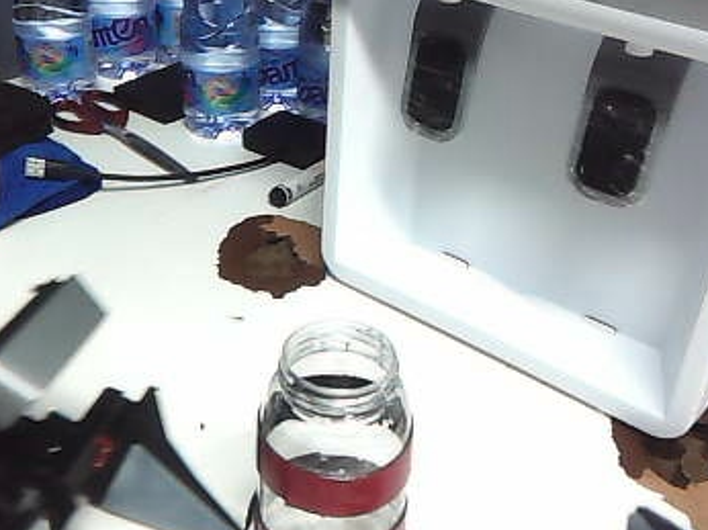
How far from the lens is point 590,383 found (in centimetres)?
52.4

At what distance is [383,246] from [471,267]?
6.0cm

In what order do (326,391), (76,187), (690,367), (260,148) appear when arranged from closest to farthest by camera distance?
(326,391)
(690,367)
(76,187)
(260,148)

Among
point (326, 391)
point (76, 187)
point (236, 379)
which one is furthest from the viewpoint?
point (76, 187)

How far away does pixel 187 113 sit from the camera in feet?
2.639

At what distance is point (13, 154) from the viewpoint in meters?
0.699

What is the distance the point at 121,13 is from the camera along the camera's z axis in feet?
2.850

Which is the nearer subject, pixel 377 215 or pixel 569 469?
pixel 569 469

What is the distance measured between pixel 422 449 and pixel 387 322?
0.114 metres

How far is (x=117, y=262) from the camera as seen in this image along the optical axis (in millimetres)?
629

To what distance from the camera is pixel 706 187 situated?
1.537ft

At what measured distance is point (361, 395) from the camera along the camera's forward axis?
34.1 centimetres

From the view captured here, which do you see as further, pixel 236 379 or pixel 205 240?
pixel 205 240

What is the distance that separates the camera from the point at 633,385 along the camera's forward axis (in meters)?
0.521

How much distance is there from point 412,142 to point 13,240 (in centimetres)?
28.9

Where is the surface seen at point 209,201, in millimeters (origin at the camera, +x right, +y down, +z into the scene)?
(-110, -49, 709)

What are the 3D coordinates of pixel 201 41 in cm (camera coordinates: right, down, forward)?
(-12.5, -18.2, 76.3)

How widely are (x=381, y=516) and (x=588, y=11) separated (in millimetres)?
237

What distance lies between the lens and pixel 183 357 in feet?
1.801

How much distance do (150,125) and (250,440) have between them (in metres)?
0.408

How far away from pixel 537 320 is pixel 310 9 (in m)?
0.396

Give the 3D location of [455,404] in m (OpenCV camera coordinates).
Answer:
(0.057, 0.079, 0.529)
